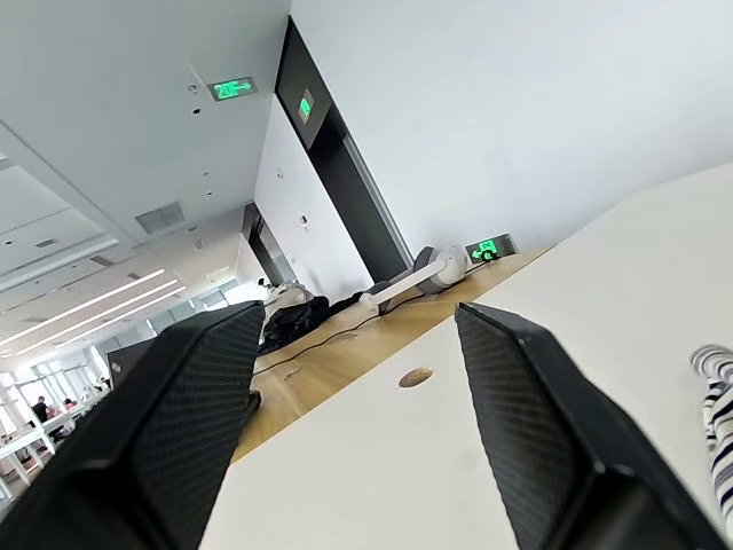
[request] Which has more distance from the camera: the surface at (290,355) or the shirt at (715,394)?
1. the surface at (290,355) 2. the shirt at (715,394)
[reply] 1. the surface at (290,355)
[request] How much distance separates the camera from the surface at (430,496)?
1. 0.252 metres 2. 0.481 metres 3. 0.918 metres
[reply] 1. 0.252 metres
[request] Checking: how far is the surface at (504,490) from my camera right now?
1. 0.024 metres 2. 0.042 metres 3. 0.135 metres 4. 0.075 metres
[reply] 4. 0.075 metres
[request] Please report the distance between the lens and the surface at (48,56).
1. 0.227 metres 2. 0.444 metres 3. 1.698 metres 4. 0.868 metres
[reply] 3. 1.698 metres
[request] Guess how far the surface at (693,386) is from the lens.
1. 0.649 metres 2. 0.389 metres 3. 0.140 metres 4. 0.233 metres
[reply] 4. 0.233 metres
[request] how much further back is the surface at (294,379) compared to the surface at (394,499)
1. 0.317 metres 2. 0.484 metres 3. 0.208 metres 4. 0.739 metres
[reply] 2. 0.484 metres
